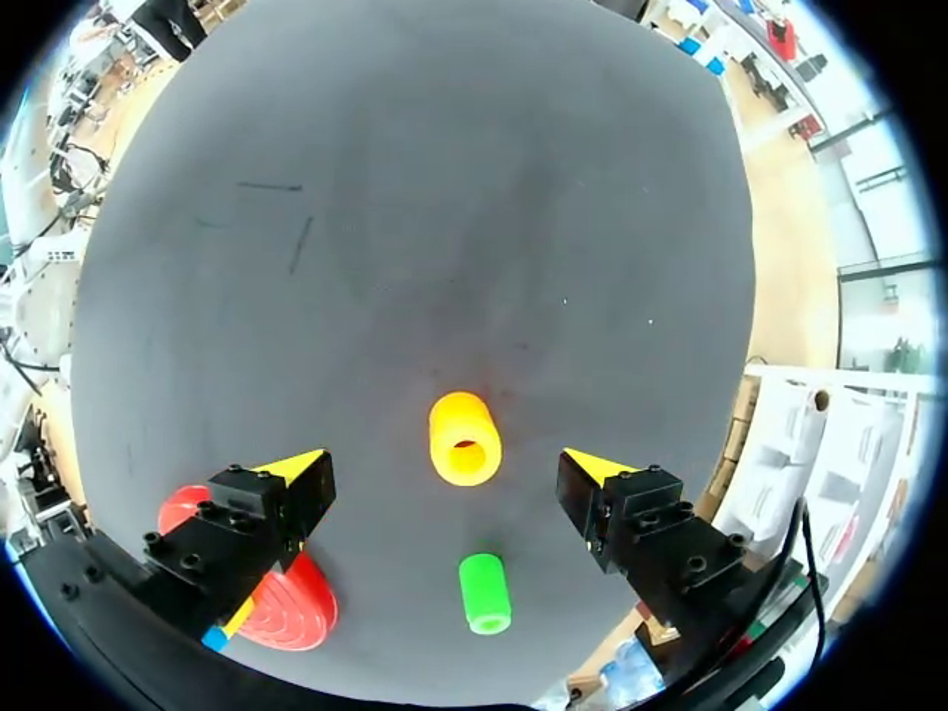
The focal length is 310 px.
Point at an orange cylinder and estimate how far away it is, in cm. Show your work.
Location: (462, 433)
Endpoints: (430, 438), (499, 438)
Span in pixels = 499 - 430 = 69 px
Real span ~ 2.7 cm
Depth = focal length * real span / span in pixels = 310 * 2.7 / 69 = 12.1 cm
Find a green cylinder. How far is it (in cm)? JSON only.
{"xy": [485, 596], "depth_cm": 13.0}
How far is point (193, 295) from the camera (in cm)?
15.8
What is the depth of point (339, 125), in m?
0.157
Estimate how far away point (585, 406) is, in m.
0.165
